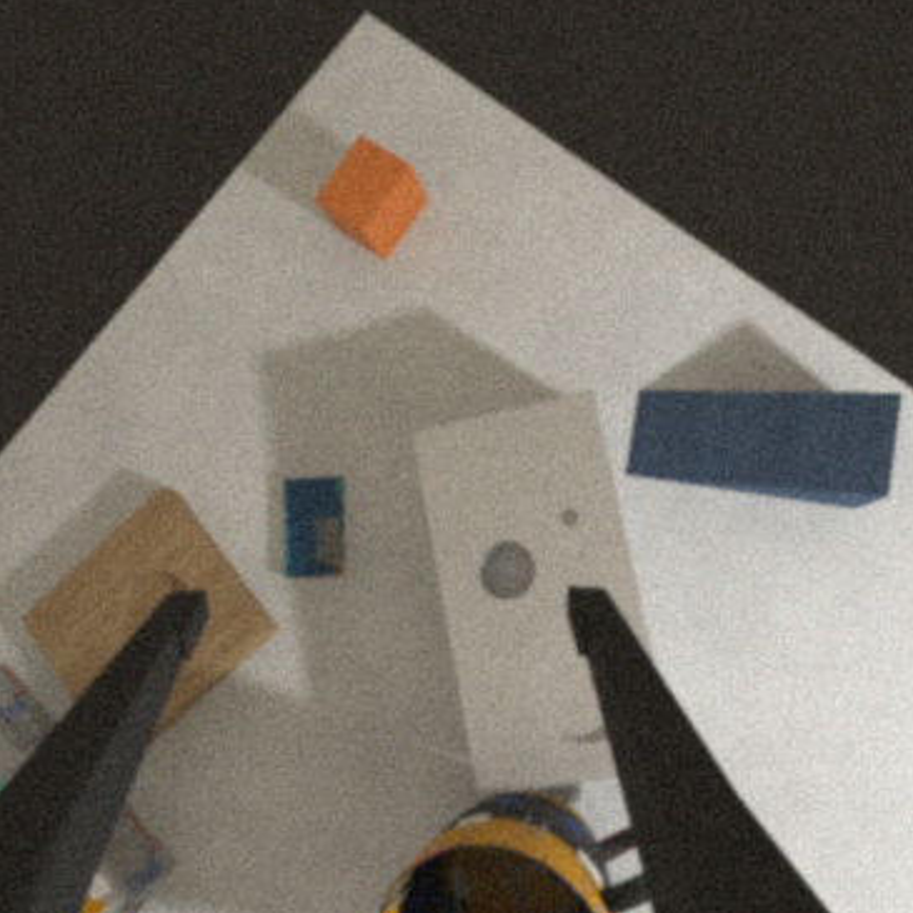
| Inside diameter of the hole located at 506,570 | 2.7cm |
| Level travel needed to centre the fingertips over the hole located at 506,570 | 1.4cm |
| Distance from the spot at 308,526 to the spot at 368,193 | 18.8cm |
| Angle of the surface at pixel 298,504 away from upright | 89 degrees |
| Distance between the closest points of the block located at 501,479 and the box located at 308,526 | 5.8cm |
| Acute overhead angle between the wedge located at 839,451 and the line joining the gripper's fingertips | 11 degrees |
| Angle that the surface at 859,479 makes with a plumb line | 63 degrees |
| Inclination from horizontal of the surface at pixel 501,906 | 0 degrees |
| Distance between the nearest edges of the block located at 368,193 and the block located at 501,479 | 12.2cm |
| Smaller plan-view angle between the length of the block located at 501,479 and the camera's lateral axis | 79 degrees |
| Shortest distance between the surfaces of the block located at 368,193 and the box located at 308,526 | 13.1cm |
